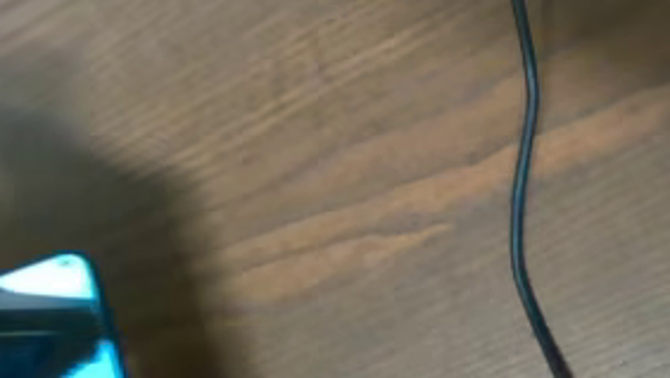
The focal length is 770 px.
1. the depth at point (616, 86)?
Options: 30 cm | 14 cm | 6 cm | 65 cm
30 cm
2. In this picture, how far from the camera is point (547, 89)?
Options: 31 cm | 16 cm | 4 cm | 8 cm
31 cm
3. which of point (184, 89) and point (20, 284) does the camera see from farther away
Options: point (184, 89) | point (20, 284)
point (184, 89)
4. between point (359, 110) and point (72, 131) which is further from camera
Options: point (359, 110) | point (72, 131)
point (72, 131)
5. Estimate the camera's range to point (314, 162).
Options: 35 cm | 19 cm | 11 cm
35 cm
